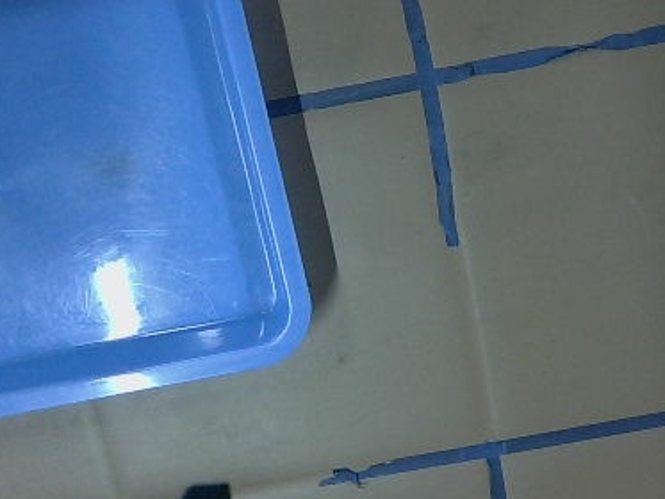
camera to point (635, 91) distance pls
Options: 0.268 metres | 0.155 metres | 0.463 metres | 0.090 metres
0.463 metres

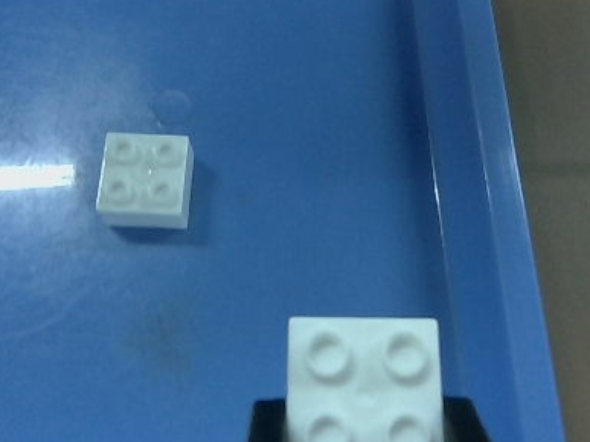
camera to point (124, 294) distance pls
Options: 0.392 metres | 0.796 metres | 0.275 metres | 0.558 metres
0.275 metres

